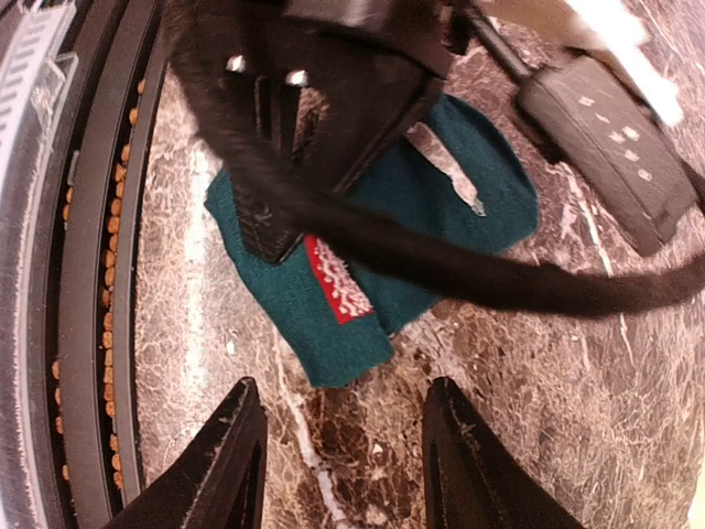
[INFO] front-most of pixel (x=443, y=205), pixel (x=297, y=336): Pixel (x=297, y=336).
[INFO] front-most of pixel (x=511, y=35), pixel (x=532, y=368): Pixel (x=532, y=368).
[INFO] pixel (x=483, y=160) depth from viewpoint: 15.8cm.
[INFO] pixel (x=116, y=125) depth (from camera): 15.4cm.
[INFO] range to pixel (x=613, y=510): 14.1cm.
[INFO] Distance (pixel (x=532, y=368), pixel (x=297, y=336)): 10.8cm.
